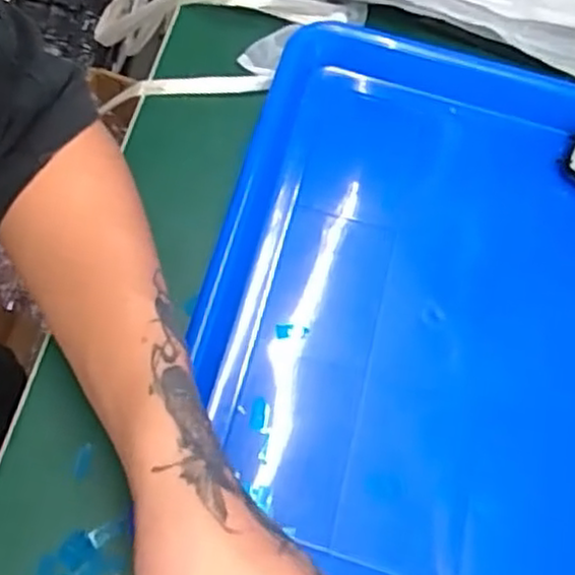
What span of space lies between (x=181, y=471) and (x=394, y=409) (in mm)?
154

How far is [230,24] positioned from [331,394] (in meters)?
0.255

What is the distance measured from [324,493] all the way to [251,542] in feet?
0.380

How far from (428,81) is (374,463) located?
23.4 centimetres

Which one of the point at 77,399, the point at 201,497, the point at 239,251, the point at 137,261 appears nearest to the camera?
the point at 201,497

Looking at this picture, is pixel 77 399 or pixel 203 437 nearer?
pixel 203 437

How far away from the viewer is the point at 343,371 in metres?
0.403

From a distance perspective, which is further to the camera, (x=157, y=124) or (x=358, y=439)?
(x=157, y=124)

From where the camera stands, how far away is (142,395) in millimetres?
295

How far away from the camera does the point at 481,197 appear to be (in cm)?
46.3

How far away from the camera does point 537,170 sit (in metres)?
0.464

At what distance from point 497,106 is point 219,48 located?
0.605 ft

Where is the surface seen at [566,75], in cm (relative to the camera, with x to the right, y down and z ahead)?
(17.5, -13.4, 47.0)

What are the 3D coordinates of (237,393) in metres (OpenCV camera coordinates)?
(-0.027, 0.054, 0.386)

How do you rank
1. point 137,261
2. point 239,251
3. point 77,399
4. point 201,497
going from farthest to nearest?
point 239,251
point 77,399
point 137,261
point 201,497

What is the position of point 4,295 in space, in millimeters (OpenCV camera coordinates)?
(-361, 11, 911)

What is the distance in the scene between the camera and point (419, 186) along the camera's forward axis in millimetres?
463

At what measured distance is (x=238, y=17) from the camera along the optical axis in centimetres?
47.9

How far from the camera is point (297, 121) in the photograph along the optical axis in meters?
0.463

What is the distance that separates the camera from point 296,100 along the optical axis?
1.515ft

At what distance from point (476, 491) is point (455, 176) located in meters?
0.185

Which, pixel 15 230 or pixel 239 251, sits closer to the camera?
pixel 15 230

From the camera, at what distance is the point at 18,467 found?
364mm
